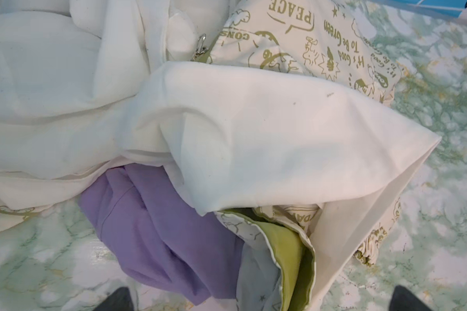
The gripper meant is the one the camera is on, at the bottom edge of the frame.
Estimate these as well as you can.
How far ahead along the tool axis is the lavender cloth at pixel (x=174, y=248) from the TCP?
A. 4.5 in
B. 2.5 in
A
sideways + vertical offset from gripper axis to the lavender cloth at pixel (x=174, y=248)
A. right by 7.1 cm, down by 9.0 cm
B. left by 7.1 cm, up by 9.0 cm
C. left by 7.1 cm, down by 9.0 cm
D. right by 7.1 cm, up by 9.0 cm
C
